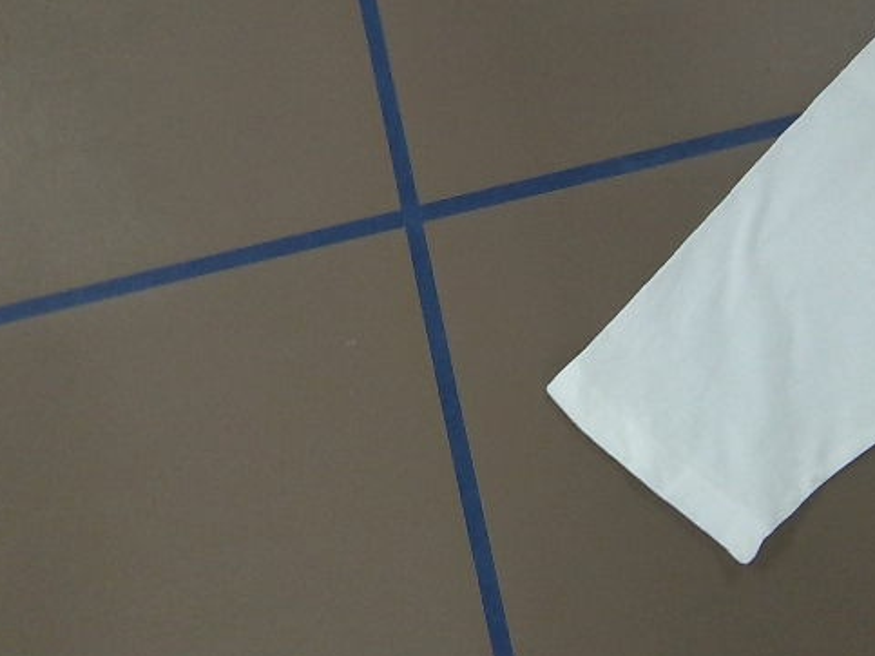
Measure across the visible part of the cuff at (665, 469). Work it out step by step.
True span: about 13.1 cm
Edges: (556, 379), (757, 545)
Span in pixels = sqrt((757 - 556)^2 + (545 - 379)^2) = 261 px
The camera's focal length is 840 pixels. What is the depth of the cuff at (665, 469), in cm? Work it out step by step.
Depth = focal length * true span / span in pixels = 840 * 13.1 / 261 = 42.2 cm
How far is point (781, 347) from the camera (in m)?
0.438
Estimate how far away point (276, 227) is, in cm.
46.4
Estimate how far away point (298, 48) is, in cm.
47.9
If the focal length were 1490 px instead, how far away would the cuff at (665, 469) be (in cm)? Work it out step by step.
Depth = focal length * true span / span in pixels = 1490 * 13.1 / 261 = 74.8 cm
